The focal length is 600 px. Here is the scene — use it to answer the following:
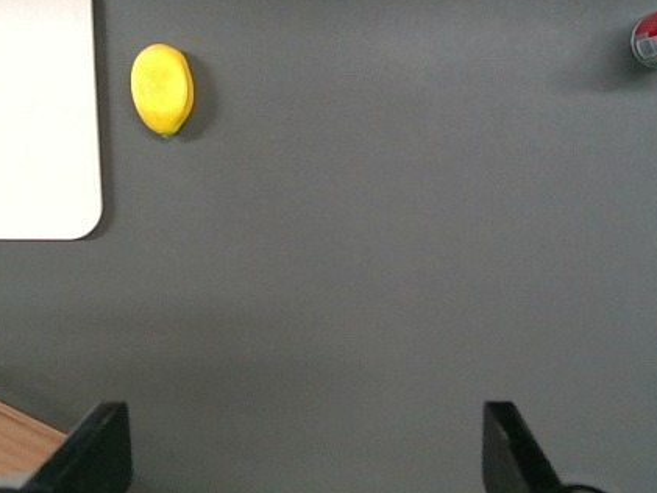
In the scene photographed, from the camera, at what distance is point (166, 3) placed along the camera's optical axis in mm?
576

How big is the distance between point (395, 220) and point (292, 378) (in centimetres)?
19.9

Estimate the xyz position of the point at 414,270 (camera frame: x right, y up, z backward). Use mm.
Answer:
(88, -24, -618)

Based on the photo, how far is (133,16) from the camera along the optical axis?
0.579m

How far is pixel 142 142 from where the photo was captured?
1.976ft

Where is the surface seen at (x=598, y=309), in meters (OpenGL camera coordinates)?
(0.279, -0.065, -0.620)

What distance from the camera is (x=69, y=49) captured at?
1.923 feet

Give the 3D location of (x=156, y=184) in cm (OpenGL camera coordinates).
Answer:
(-17.4, 6.3, -61.0)

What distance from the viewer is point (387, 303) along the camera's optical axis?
0.625m

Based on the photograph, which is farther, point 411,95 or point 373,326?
point 373,326

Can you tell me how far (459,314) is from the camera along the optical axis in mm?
625

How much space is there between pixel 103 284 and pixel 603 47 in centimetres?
55.8

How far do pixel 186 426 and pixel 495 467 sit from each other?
58.0 centimetres

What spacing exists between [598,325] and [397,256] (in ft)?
0.728

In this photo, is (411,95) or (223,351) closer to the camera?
(411,95)

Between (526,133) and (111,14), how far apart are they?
42.7cm

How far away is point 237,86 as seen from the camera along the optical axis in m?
0.589

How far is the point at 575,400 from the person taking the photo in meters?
0.639

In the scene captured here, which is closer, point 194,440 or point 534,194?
point 534,194

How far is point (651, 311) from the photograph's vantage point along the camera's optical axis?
2.030 feet

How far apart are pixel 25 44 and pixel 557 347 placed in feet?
2.039
